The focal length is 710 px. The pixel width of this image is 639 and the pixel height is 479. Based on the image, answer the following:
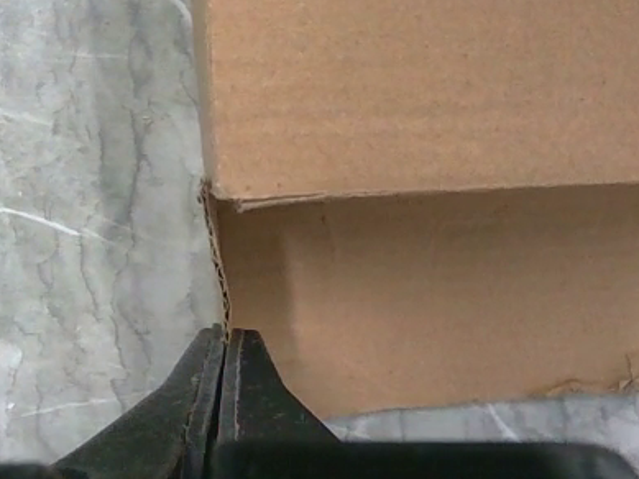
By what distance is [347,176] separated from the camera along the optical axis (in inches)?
4.55

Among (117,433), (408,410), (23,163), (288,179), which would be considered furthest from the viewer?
(408,410)

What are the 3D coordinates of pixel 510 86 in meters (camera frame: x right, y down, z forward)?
(0.030, -0.025, 0.119)

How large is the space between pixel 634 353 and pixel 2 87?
17.4 centimetres

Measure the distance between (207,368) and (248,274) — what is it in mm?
60

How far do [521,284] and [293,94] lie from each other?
9.9 centimetres

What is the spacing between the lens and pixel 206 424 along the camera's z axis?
0.091m

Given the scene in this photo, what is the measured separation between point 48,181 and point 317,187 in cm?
8.3

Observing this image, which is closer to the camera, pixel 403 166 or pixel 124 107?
pixel 403 166

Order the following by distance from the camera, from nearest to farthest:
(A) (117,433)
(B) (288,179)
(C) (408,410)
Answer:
1. (A) (117,433)
2. (B) (288,179)
3. (C) (408,410)

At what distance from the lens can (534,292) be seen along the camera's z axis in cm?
18.8

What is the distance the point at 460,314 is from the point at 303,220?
47 millimetres

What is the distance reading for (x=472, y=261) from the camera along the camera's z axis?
184 millimetres

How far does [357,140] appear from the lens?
0.115 metres

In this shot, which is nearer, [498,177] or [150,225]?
[498,177]

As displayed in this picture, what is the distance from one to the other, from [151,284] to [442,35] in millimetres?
94

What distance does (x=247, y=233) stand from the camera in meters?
0.173

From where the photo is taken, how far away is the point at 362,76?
114 mm

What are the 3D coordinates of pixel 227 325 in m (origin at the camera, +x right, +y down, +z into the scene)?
(-0.023, 0.021, 0.175)

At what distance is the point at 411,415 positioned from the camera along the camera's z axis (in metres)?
0.187

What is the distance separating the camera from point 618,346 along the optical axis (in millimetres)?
194

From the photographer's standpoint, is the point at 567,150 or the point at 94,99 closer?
the point at 567,150

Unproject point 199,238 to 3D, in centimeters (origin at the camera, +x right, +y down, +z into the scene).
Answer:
(-3.0, 0.0, 17.4)
